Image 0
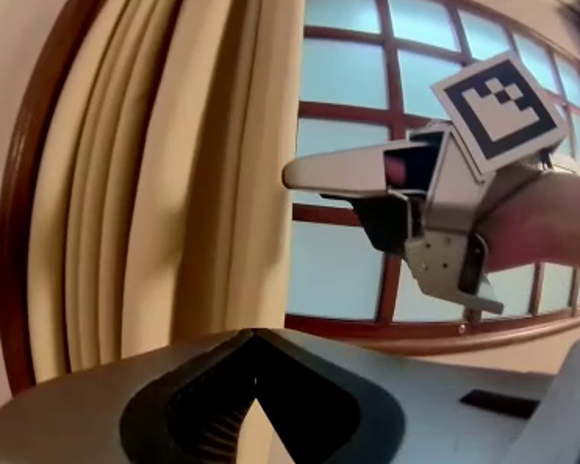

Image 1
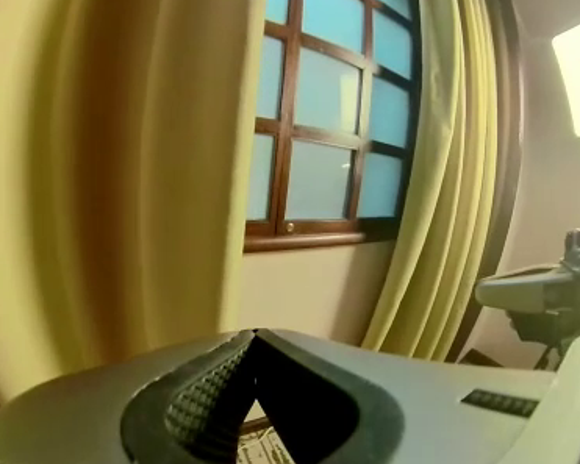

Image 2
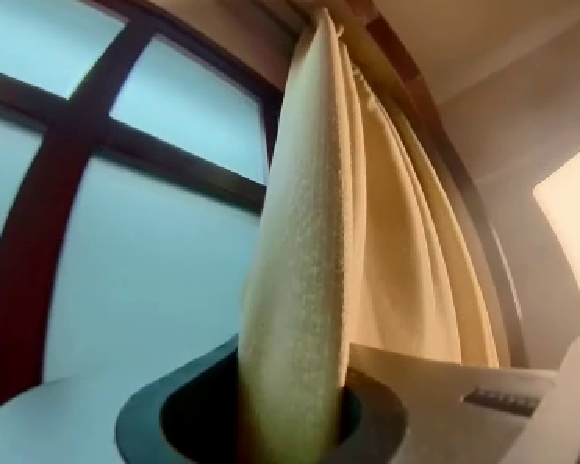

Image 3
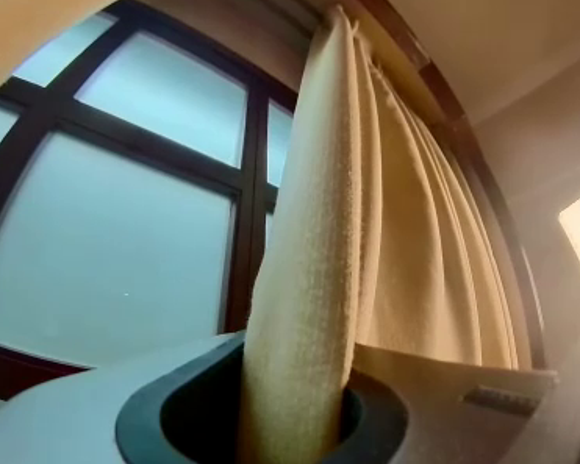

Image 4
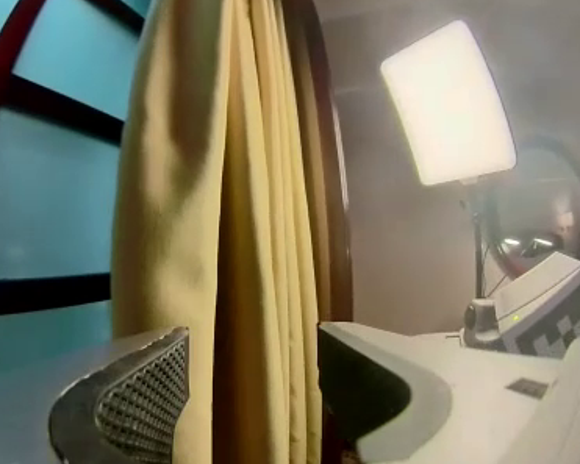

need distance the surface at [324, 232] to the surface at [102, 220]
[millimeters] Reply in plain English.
A straight line from the surface at [324, 232] to the surface at [102, 220] would be 581mm long.
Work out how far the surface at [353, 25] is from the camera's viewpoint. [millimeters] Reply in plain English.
The depth at the surface at [353, 25] is 1233mm.
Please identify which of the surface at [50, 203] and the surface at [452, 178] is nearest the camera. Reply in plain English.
From the camera's viewpoint, the closer of the surface at [50, 203] and the surface at [452, 178] is the surface at [50, 203].
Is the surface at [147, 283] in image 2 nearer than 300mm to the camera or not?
Yes.
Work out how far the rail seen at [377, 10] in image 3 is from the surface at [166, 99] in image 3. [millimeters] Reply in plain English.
Taking depth into account, the rail seen at [377, 10] in image 3 and the surface at [166, 99] in image 3 are 652mm apart.
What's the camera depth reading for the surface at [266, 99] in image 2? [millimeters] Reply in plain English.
Along the camera's viewing axis, the surface at [266, 99] in image 2 is 439mm out.
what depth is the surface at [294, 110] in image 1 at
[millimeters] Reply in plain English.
Along the camera's viewing axis, the surface at [294, 110] in image 1 is 584mm out.
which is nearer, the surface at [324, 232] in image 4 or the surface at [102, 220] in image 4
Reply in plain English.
Measured from the camera, the closer of the surface at [324, 232] in image 4 and the surface at [102, 220] in image 4 is the surface at [102, 220] in image 4.
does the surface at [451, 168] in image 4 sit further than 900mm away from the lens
No.
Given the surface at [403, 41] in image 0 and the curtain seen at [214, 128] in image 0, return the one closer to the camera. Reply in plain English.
Out of the surface at [403, 41] in image 0 and the curtain seen at [214, 128] in image 0, closest to the camera is the curtain seen at [214, 128] in image 0.
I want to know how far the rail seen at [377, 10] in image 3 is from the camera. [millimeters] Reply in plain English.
Measured from the camera, the rail seen at [377, 10] in image 3 is 496mm away.
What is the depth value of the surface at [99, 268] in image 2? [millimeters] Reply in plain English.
Relative to the camera, the surface at [99, 268] in image 2 sits at a depth of 150mm.
